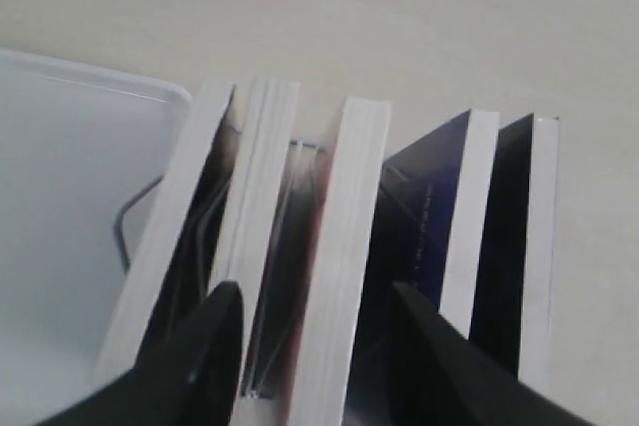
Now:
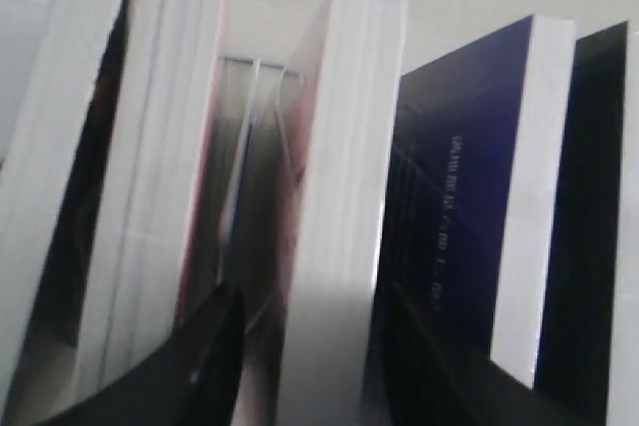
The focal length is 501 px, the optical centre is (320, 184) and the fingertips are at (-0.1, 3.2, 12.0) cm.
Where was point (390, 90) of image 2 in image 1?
[377, 159]
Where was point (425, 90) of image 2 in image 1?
[410, 161]
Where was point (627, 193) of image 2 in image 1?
[531, 224]
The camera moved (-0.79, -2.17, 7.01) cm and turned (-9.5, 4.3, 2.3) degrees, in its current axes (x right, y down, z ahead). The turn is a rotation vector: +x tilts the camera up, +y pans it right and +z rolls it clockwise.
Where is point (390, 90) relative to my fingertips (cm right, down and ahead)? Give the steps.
Match in image 1: (377, 159)
Lens distortion: small
Without the rotation = (377, 159) rotated by (9.5, -4.3, -2.3) degrees = (337, 73)
Parallax in x = 337 - 390 = -53 px
Pixels from centre = 337 - 320 = 17 px
Depth = (focal length * move right - pixels from centre * move ahead) / parallax = (501 * (-0.79) - 17 * 7.01) / (-53) = (-395.79 - 119.17) / (-53) = -514.96 / (-53) = 9.7 cm
Right of the camera = (x - centre x) * depth / focal length = (390 - 320) * 9.7 / 501 = 1.4 cm
Down from the camera = (y - centre y) * depth / focal length = (90 - 184) * 9.7 / 501 = -1.8 cm
Offset = (right, down, depth) - fingertips = (1.4, -1.8, 9.7) - (-0.1, 3.2, 12.0) = (1.5, -5.0, -2.3) cm
Would the fingertips close on that exact spot? no
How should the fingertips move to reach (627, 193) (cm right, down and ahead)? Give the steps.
Match in image 1: (531, 224)
Lens distortion: small
Without the rotation = (531, 224) rotated by (9.5, -4.3, -2.3) degrees = (488, 133)
Parallax in x = 488 - 627 = -139 px
Pixels from centre = 488 - 320 = 168 px
Depth = (focal length * move right - pixels from centre * move ahead) / parallax = (501 * (-0.79) - 168 * 7.01) / (-139) = (-395.79 - 1177.68) / (-139) = -1573.47 / (-139) = 11.3 cm
Right of the camera = (x - centre x) * depth / focal length = (627 - 320) * 11.3 / 501 = 6.9 cm
Down from the camera = (y - centre y) * depth / focal length = (193 - 184) * 11.3 / 501 = 0.2 cm
Offset = (right, down, depth) - fingertips = (6.9, 0.2, 11.3) - (-0.1, 3.2, 12.0) = (7.0, -3.0, -0.7) cm
Would the fingertips close on that exact spot? no
